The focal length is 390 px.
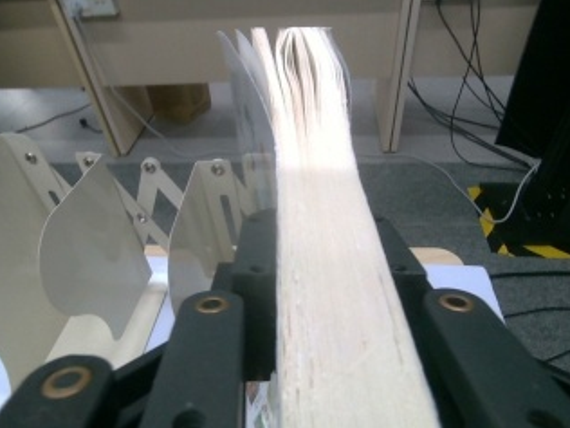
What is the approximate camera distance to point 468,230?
1313 millimetres

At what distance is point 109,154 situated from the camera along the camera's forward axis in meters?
1.78

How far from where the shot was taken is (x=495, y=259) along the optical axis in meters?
1.22

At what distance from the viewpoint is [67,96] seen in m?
2.24

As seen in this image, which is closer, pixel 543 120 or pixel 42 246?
pixel 42 246

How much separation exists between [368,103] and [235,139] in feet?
2.30

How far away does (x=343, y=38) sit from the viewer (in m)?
1.37

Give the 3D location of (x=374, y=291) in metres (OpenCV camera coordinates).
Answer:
(0.017, 0.015, 0.074)

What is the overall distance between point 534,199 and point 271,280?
146.3cm

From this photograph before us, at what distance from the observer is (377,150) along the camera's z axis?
1.68m

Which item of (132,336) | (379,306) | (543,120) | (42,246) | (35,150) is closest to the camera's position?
(379,306)

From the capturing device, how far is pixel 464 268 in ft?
1.25

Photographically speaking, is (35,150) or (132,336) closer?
(35,150)

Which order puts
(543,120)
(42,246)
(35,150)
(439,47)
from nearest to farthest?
(42,246), (35,150), (543,120), (439,47)

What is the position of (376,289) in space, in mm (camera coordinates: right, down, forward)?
(17, 14, 74)

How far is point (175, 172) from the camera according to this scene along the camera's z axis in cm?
164.6

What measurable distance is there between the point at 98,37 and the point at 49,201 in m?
1.36

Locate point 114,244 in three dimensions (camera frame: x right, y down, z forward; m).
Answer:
(-0.134, 0.024, 0.305)

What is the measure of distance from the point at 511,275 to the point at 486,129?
83.3cm

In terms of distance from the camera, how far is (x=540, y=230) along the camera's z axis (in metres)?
1.27

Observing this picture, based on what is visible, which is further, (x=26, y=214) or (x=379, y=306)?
(x=26, y=214)

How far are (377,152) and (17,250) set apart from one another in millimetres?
1518

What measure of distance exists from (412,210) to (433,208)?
78 millimetres
